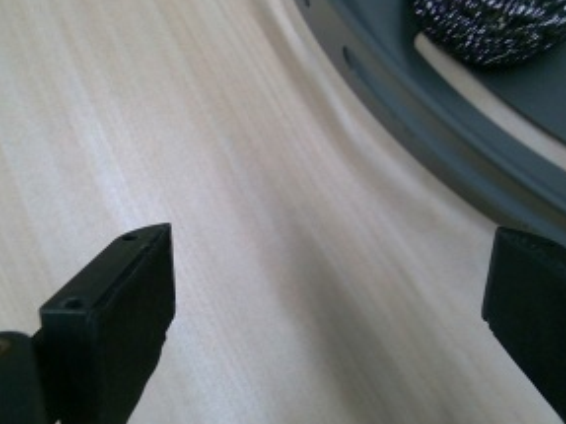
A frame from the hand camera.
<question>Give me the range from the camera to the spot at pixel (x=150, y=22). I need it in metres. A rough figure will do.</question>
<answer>~0.17 metres</answer>
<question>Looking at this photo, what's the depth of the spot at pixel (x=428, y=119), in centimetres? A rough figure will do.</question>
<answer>~11 centimetres</answer>
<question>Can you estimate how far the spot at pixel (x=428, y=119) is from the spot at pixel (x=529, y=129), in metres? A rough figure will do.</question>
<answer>~0.05 metres</answer>
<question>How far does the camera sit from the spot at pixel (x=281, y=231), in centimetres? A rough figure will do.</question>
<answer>~15 centimetres</answer>
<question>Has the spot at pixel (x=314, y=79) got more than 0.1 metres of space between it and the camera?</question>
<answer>yes</answer>
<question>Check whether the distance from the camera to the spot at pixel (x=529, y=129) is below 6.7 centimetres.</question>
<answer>no</answer>
